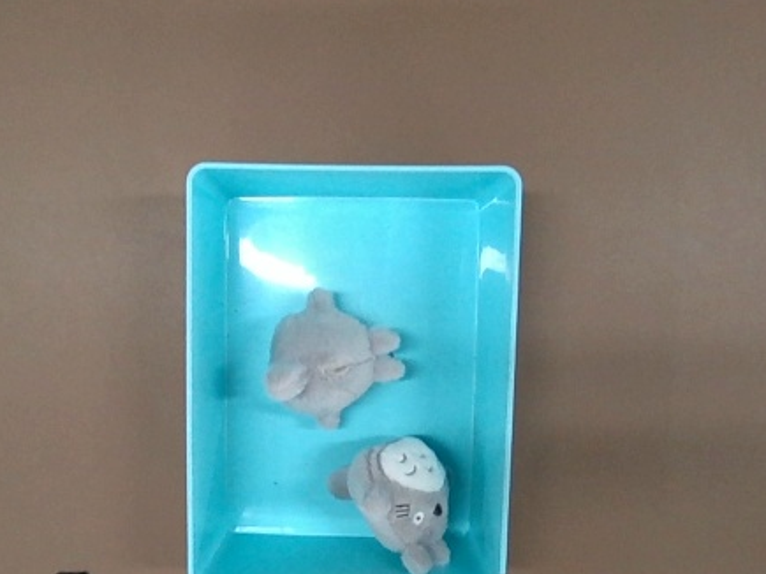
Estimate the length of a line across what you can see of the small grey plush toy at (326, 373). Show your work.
Actual size ≈ 8.6 cm
Opposite edges: (302, 413), (358, 321)
Size in pixels = √((358 − 302)² + (413 − 321)²) = 108 px
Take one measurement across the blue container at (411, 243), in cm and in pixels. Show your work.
Actual size ≈ 24.4 cm
Opposite edges: (188, 378), (513, 383)
Size in pixels = √((513 − 188)² + (383 − 378)²) = 325 px
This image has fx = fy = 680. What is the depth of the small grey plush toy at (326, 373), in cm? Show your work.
Distance from the camera = focal length × actual size / size in pixels = 680 × 8.6 / 108 = 54.1 cm
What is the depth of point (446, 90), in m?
0.579
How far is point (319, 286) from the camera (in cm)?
59.7
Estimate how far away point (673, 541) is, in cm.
61.1
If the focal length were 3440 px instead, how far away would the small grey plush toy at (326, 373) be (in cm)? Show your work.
Distance from the camera = focal length × actual size / size in pixels = 3440 × 8.6 / 108 = 273.9 cm
